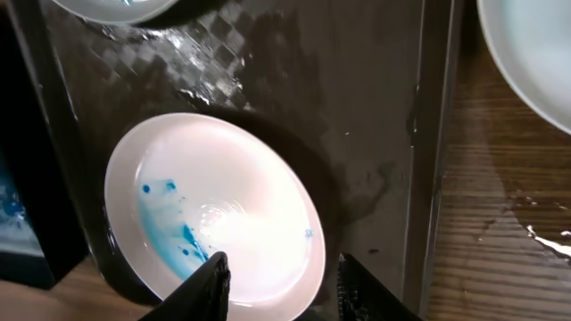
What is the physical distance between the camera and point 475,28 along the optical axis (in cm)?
14.4

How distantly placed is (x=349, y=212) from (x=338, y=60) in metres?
0.10

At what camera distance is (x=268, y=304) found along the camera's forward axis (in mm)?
243

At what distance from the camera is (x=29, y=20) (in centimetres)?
22.3

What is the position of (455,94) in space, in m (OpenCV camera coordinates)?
(0.094, -0.035, 0.156)

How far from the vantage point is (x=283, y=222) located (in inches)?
8.40

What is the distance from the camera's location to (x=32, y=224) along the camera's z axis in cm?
25.2

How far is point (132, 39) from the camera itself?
0.21 meters

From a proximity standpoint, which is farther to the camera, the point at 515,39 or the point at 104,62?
the point at 104,62

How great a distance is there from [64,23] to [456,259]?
1.077ft

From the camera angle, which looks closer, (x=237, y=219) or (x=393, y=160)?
(x=393, y=160)

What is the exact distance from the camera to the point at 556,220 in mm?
160

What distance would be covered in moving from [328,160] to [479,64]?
0.10 m

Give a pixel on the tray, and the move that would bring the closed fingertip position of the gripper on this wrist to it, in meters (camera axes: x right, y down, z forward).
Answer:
(374, 134), offset (0.056, -0.050, 0.080)

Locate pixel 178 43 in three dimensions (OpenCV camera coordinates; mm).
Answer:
(-71, -79, 196)

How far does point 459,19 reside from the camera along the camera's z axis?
0.470 feet

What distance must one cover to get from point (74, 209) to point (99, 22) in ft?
0.60

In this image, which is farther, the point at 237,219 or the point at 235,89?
the point at 237,219
